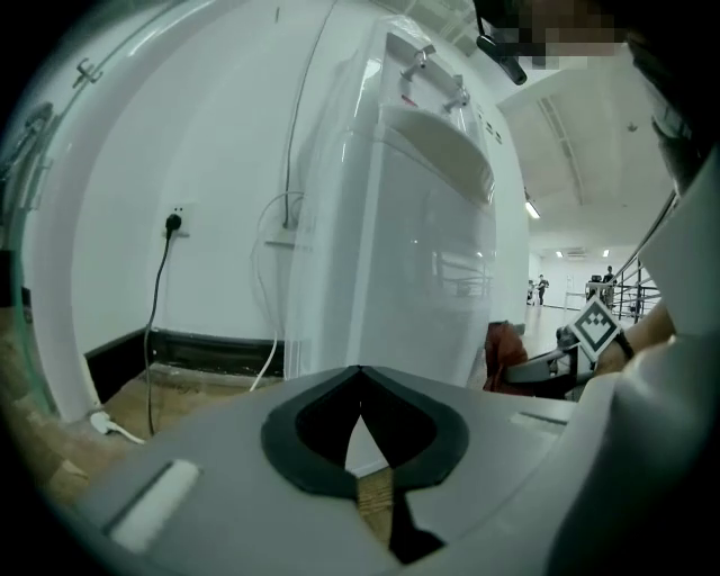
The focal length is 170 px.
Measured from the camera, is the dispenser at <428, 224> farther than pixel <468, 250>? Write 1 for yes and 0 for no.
0
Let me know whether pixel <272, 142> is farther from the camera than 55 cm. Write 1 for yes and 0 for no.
0
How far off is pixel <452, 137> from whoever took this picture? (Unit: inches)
about 5.5 in
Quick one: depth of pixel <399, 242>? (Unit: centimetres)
about 14.6 cm
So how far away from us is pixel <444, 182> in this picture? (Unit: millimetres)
about 168 mm
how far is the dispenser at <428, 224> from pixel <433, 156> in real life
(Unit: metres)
about 0.083 m
